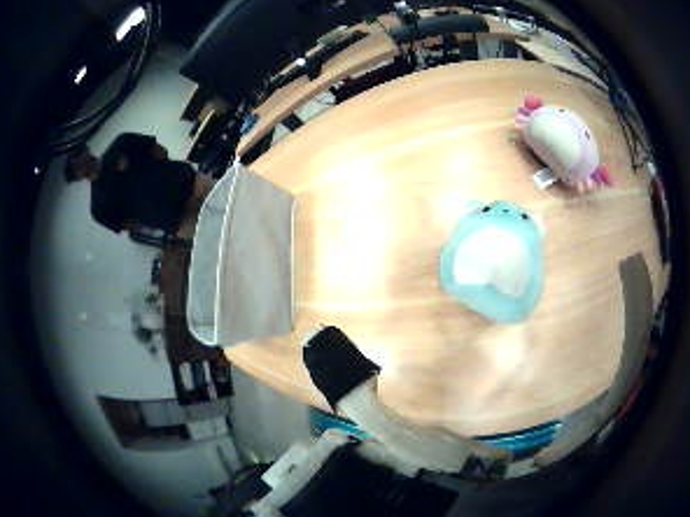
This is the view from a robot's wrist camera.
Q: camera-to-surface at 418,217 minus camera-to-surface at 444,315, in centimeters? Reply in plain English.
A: 3.9 centimeters, approximately.
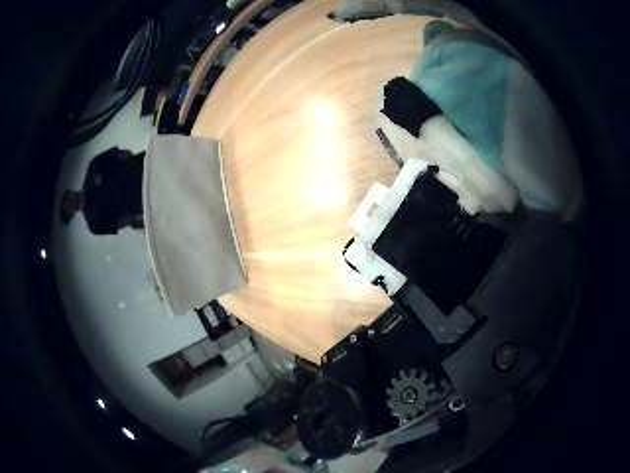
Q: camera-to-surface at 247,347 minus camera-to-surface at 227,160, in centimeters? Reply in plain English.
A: 219.7 centimeters, approximately.
